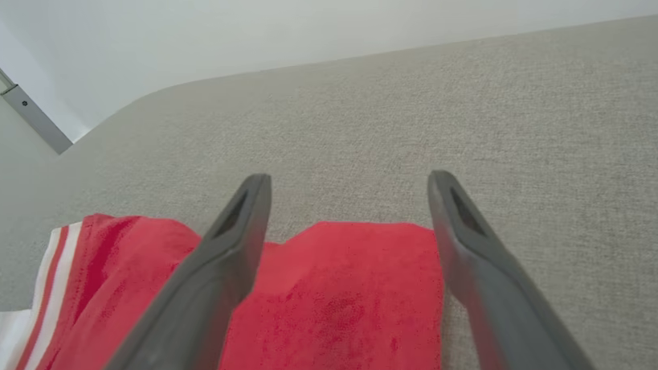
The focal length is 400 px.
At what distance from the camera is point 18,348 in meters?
0.196

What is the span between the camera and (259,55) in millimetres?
668

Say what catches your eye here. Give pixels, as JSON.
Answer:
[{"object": "red garment", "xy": [339, 330]}]

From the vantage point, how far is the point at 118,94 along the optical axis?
88.1 centimetres

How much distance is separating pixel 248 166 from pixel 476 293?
23.9 centimetres

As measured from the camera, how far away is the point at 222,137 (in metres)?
0.360

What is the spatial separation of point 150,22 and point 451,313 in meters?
0.753

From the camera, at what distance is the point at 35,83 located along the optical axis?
982 mm

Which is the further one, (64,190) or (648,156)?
(64,190)

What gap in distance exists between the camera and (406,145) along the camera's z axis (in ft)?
0.796

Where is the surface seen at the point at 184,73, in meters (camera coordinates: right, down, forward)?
(-0.269, -0.210, 0.762)

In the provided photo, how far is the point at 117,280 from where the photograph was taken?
202 mm

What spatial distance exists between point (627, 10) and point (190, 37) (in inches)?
25.64

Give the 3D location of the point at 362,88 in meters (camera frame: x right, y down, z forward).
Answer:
(0.030, -0.083, 0.337)

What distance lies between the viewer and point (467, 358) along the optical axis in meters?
0.137

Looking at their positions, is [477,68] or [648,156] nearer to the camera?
[648,156]

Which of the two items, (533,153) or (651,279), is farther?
(533,153)

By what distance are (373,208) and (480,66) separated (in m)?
0.161
